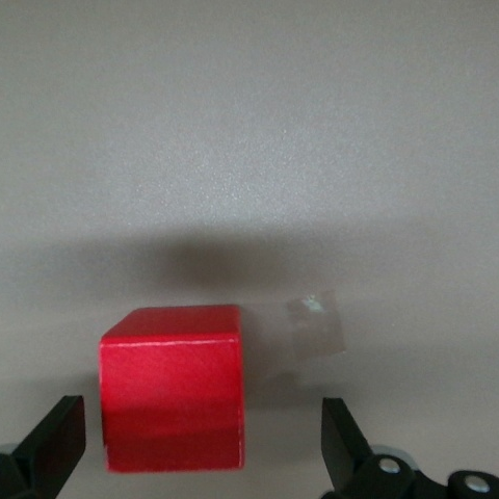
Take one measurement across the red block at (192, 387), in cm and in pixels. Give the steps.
Real size ≈ 4.6 cm
Opposite edges: (101, 391), (242, 386)
Apparent size = √((242 − 101)² + (391 − 386)²) = 141 px
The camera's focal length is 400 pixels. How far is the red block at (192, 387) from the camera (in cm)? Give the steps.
Distance from the camera = focal length × real size / apparent size = 400 × 4.6 / 141 = 13.0 cm
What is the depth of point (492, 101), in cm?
17.4
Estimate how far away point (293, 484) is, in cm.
18.5
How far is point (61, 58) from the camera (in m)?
0.172
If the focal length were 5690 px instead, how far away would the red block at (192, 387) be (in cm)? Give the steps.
Distance from the camera = focal length × real size / apparent size = 5690 × 4.6 / 141 = 185.6 cm
